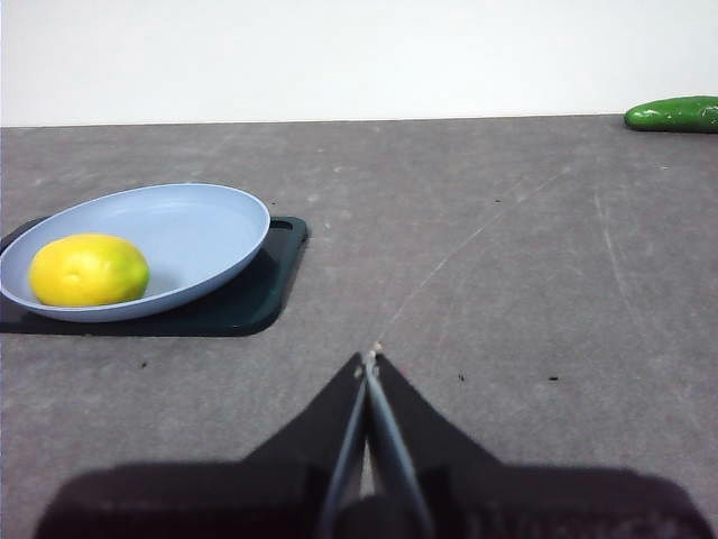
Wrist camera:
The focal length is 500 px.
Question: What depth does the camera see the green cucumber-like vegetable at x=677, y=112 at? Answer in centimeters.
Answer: 64.2 cm

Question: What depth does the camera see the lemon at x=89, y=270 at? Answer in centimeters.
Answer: 31.8 cm

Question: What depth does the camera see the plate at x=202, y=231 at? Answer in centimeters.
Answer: 44.4 cm

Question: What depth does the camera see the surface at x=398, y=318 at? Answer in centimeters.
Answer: 35.2 cm

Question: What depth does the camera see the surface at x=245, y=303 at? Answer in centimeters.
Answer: 36.2 cm

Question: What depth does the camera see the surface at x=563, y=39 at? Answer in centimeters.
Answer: 69.6 cm

